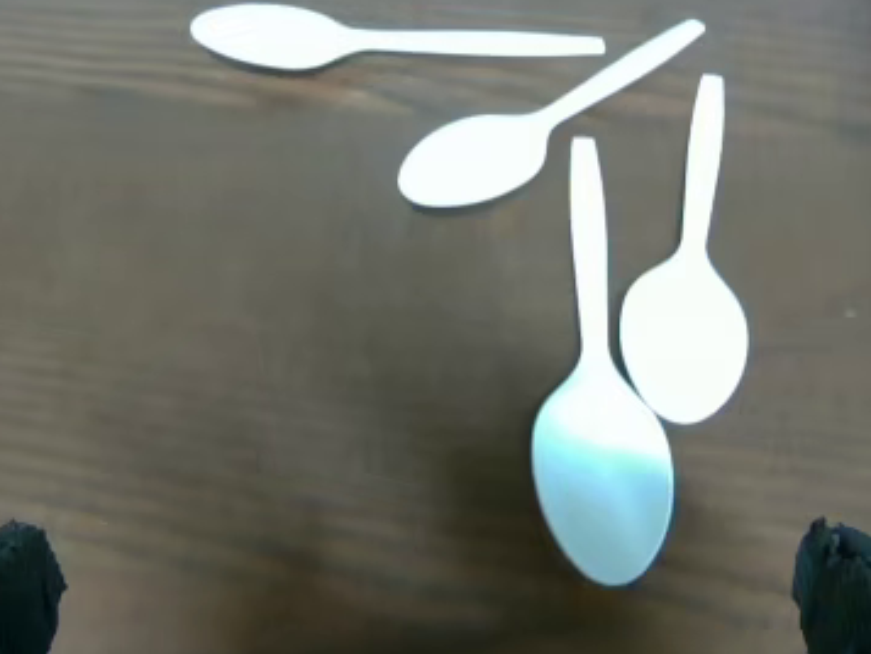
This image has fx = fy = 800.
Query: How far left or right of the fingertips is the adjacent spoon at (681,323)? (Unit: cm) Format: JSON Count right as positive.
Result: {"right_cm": 8.1}
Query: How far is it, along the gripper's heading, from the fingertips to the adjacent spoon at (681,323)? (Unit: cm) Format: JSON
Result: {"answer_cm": 14.3}
